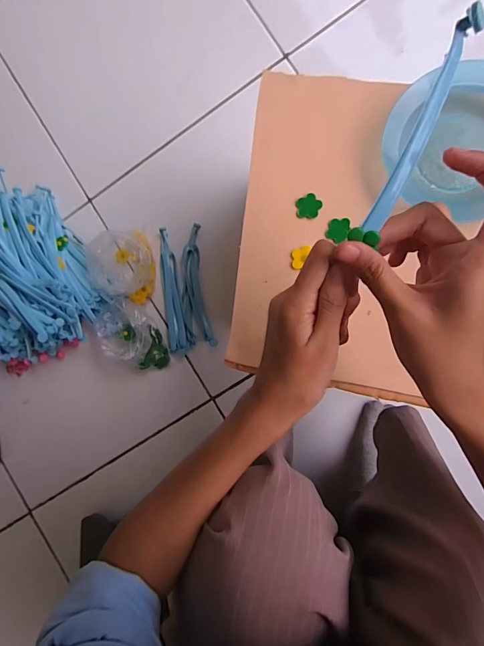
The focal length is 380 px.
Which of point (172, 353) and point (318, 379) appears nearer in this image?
point (318, 379)

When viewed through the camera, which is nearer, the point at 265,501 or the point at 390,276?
the point at 390,276

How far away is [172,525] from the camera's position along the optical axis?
27.0cm

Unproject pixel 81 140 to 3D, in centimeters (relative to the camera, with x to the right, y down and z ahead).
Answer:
(-28.2, -32.2, 66.3)

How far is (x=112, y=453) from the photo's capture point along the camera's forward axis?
0.662 m

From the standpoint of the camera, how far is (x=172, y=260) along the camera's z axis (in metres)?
0.615

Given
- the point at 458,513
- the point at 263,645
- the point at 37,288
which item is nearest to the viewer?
the point at 263,645

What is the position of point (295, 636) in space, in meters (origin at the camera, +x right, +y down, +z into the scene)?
(0.033, 0.193, 0.232)

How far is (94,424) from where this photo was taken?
2.180 feet

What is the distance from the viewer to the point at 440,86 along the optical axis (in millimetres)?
192

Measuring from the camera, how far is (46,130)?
650 millimetres

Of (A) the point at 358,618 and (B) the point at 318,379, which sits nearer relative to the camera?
(B) the point at 318,379

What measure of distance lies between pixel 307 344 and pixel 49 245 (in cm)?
48.7

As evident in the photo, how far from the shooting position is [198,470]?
0.273 meters

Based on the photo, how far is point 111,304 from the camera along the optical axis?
0.609 meters

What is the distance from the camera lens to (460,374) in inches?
7.87

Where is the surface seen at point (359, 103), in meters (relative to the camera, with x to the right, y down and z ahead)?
(0.106, -0.197, 0.338)

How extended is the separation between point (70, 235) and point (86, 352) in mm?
195

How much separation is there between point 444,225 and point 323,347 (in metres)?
0.096

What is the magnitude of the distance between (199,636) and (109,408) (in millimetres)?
435

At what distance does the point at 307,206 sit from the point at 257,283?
0.085 m

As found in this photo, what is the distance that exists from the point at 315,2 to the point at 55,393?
80.7 centimetres

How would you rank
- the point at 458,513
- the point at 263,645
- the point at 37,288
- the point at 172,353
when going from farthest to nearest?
the point at 172,353 > the point at 37,288 > the point at 458,513 > the point at 263,645
